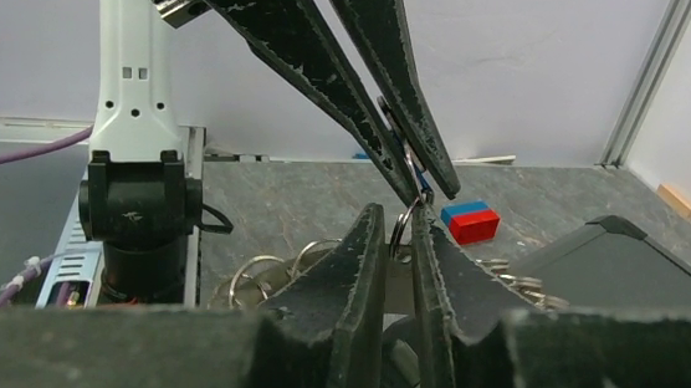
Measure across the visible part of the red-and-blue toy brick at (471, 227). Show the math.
Actual size ≈ 4.9 cm
Edges: (467, 202), (474, 242)
Size in the image = sqrt((474 - 467)^2 + (242 - 202)^2) = 41 px
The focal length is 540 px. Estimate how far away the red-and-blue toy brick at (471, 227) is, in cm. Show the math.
Depth = focal length * actual size / size in the image = 540 * 4.9 / 41 = 64.5 cm
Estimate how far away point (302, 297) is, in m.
0.082
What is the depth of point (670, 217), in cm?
82.3
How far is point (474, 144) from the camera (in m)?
0.917
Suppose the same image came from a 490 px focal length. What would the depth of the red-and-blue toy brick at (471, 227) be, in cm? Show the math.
Depth = focal length * actual size / size in the image = 490 * 4.9 / 41 = 58.6 cm
